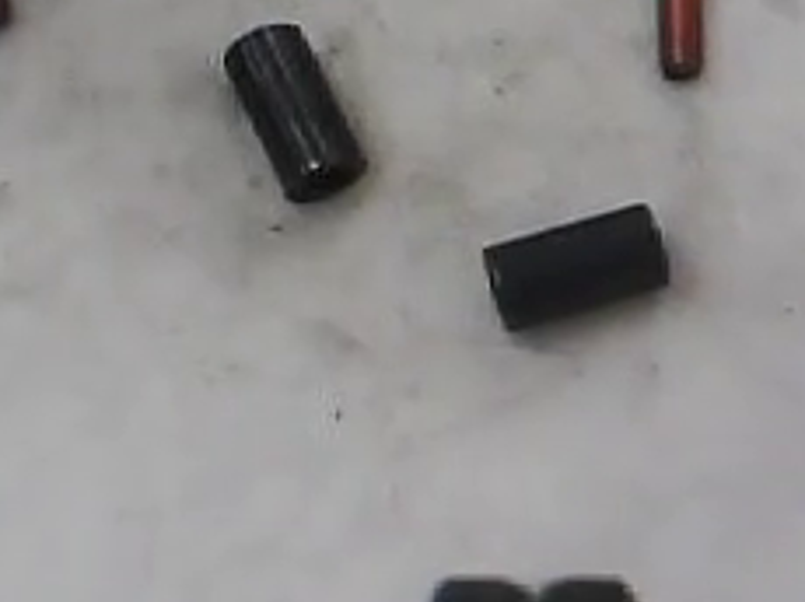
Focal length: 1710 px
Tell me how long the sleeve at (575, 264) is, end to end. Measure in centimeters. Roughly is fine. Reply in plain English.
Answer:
Based on the photo, the length of the sleeve at (575, 264) is estimated at 3 centimeters.
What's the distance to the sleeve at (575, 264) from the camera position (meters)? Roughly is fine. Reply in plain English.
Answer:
Looking through the camera, the sleeve at (575, 264) is about 0.34 meters away.
